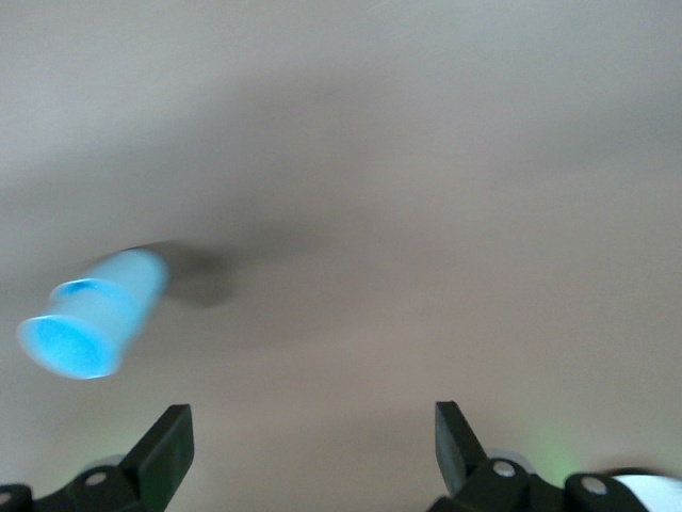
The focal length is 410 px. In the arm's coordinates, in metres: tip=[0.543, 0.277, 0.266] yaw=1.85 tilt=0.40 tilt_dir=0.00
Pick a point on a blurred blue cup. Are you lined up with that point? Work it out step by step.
Blurred blue cup: pixel (90, 316)
Spot straight below the gripper: (361, 186)
Error right in the image ≈ -0.206 m
Error up in the image ≈ -0.066 m
Image right, in the arm's axes = (cos(yaw), sin(yaw)) = (cos(1.85), sin(1.85)) = (-0.276, 0.961)
Image up, in the arm's axes = (-sin(yaw), cos(yaw)) = (-0.961, -0.276)
Move = error right × image right + error up × image up = -0.206 × (-0.276, 0.961) + (-0.066) × (-0.961, -0.276) = (0.120, -0.180) m
Goal = tip + move = (0.543, 0.277) + (0.120, -0.180) = (0.663, 0.097) m
Distance to move = √(0.120² + (-0.180)²) = 0.216 m
Lined up (within 0.02 m)? 0.216 ≥ 0.02, so no
